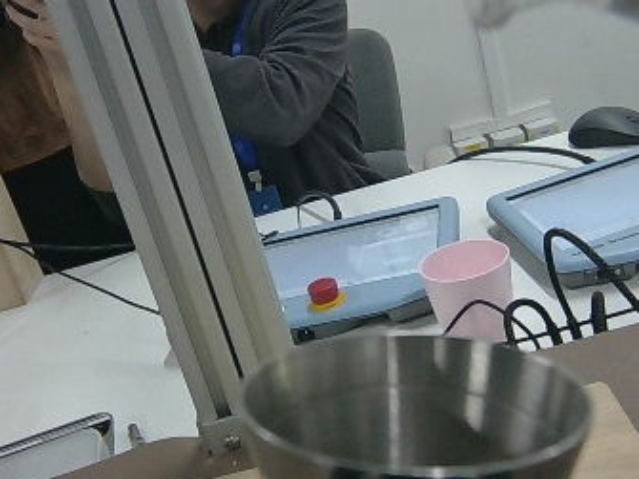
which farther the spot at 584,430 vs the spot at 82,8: the spot at 82,8
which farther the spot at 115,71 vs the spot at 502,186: the spot at 502,186
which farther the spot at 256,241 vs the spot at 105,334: the spot at 105,334
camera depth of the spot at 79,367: 94.5 cm
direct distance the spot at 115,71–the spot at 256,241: 11.5 cm
